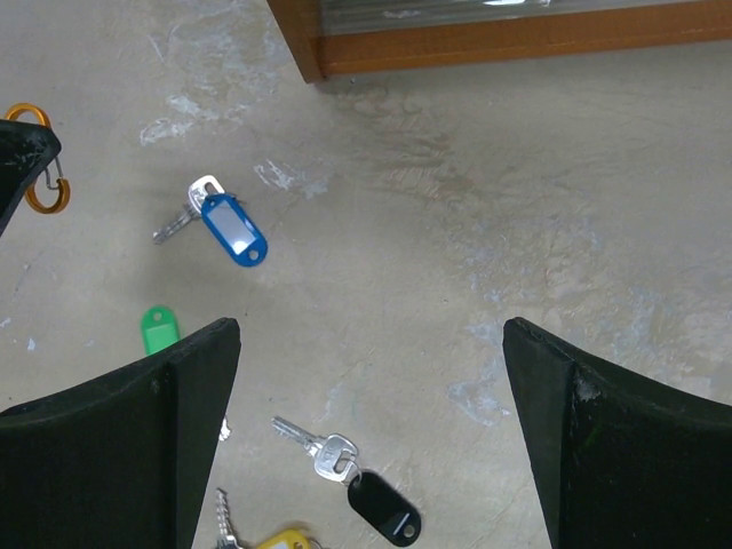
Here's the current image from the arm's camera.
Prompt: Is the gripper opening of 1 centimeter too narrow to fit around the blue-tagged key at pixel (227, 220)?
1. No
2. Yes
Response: 2

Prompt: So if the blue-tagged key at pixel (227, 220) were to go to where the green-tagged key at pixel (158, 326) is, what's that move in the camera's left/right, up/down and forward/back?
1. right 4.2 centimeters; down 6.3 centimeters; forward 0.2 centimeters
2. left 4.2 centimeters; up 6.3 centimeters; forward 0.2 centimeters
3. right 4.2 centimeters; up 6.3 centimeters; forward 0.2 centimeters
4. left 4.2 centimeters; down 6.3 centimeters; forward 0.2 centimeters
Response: 4

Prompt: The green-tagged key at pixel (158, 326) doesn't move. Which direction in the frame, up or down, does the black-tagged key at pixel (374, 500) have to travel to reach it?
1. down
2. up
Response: 2

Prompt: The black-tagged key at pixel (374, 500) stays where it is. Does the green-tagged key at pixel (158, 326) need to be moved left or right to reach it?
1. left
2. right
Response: 2

